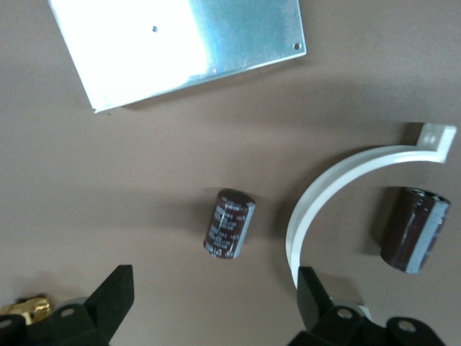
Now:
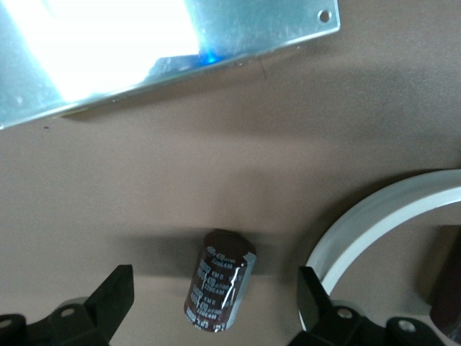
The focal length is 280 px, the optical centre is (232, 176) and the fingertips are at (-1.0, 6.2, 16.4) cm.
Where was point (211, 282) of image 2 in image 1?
[224, 221]
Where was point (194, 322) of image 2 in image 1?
[211, 252]
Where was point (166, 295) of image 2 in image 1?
[189, 239]
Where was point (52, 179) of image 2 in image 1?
[110, 151]
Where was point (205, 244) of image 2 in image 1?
[219, 196]
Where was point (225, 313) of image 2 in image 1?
[233, 244]
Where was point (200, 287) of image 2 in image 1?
[216, 226]
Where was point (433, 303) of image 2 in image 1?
[383, 245]
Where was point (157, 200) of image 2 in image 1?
[185, 167]
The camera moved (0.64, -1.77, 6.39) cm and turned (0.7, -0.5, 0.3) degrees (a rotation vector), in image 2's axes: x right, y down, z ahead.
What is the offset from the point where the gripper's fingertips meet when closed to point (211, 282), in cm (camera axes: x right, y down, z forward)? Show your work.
Match in image 1: (224, 221)
Lens distortion: small
Without the rotation = (224, 221) rotated by (-0.7, 0.5, -0.3) degrees = (227, 225)
Shift in y = 225 - 282 = -57 px
Pixels from centre = 225 - 176 = 49 px
Depth = (focal length × move down - pixels from centre × move ahead) / shift = (280 × (-1.77) - 49 × 6.39) / (-57) = (-495.6 - 313.11) / (-57) = -808.71 / (-57) = 14.2 cm
Right of the camera = (x - centre x) × depth / focal length = (211 - 232) × 14.2 / 280 = -1.1 cm
Down from the camera = (y - centre y) × depth / focal length = (282 - 176) × 14.2 / 280 = 5.4 cm
From the fingertips = (right, down, depth) - fingertips = (-1.1, 5.4, 14.2) - (-1.0, 6.2, 16.4) = (-0.1, -0.8, -2.2) cm
Would closing now pinch that exact spot? yes
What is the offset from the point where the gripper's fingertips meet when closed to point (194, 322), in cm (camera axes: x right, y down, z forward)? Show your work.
Match in image 1: (211, 252)
Lens distortion: small
Without the rotation = (211, 252) rotated by (-0.7, 0.5, -0.3) degrees = (214, 256)
Shift in y = 256 - 322 = -66 px
Pixels from centre = 256 - 176 = 80 px
Depth = (focal length × move down - pixels from centre × move ahead) / shift = (280 × (-1.77) - 80 × 6.39) / (-66) = (-495.6 - 511.2) / (-66) = -1006.8 / (-66) = 15.3 cm
Right of the camera = (x - centre x) × depth / focal length = (194 - 232) × 15.3 / 280 = -2.1 cm
Down from the camera = (y - centre y) × depth / focal length = (322 - 176) × 15.3 / 280 = 8.0 cm
From the fingertips = (right, down, depth) - fingertips = (-2.1, 8.0, 15.3) - (-1.0, 6.2, 16.4) = (-1.1, 1.8, -1.1) cm
Would closing now pinch that exact spot? maybe
